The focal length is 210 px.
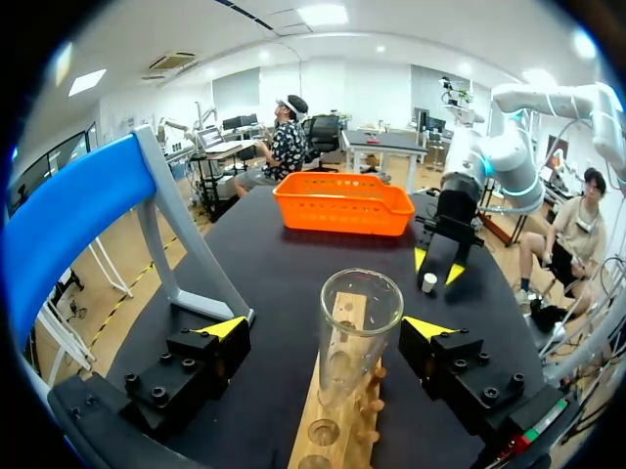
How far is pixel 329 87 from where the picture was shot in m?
3.864

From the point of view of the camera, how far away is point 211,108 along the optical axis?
7.768 feet

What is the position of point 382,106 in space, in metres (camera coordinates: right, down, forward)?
(1.412, -3.280, 3.970)

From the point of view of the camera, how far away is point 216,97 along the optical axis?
13.789ft

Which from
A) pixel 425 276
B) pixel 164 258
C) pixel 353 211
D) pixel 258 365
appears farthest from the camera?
pixel 353 211

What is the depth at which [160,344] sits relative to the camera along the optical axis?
213mm

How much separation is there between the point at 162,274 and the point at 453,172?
52.2cm

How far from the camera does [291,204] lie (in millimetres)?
413

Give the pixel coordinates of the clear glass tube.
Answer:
[359, 318]

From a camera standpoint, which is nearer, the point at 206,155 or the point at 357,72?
the point at 206,155

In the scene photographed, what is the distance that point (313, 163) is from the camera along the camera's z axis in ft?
8.856

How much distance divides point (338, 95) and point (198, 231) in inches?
203.57

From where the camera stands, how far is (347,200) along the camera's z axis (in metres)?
0.385

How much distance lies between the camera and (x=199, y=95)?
3796mm

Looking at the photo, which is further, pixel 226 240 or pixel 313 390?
pixel 226 240

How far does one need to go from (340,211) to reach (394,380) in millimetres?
312

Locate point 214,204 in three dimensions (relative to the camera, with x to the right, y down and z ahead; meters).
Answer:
(-1.247, -0.458, 2.127)

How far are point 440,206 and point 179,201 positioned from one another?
37.3 cm
